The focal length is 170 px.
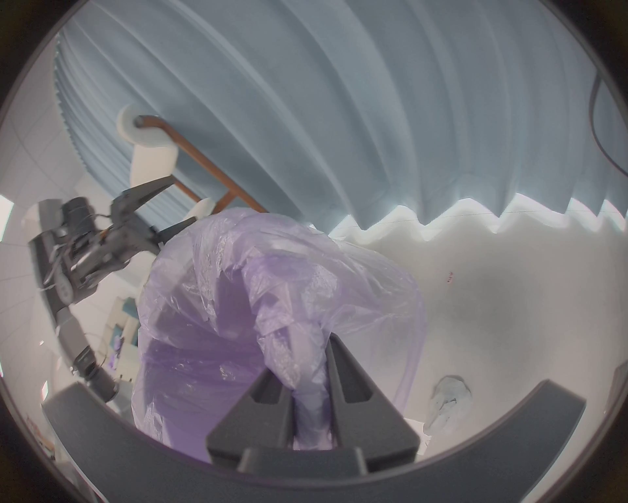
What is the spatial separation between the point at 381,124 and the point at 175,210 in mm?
1544

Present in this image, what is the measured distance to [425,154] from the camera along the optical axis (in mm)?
311

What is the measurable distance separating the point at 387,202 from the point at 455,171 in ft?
0.783

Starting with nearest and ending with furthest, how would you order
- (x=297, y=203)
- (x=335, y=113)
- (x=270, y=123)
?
(x=335, y=113) < (x=270, y=123) < (x=297, y=203)

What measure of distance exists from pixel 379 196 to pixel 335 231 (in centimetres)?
25.7

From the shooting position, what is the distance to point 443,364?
0.887 ft

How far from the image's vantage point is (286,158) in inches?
19.52

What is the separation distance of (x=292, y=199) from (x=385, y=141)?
1.158 feet

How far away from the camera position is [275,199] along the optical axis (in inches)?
26.74

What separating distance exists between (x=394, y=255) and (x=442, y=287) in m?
0.178

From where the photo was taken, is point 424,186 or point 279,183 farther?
point 279,183

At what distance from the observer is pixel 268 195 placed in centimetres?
65.9

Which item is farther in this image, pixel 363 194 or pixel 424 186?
pixel 363 194

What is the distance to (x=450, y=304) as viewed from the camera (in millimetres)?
336

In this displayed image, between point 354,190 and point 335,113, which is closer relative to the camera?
point 335,113

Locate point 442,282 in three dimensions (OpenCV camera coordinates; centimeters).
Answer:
(33.9, 7.9, 37.8)

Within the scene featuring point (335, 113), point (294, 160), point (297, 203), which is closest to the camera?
point (335, 113)

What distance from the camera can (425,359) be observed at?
0.989 ft

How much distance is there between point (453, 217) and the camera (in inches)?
17.88

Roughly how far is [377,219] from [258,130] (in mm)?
486

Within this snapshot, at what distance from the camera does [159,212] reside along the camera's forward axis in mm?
1357

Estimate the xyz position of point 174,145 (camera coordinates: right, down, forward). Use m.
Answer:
(-0.409, -0.309, 0.355)

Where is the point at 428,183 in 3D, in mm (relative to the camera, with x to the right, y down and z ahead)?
(294, -175, 365)
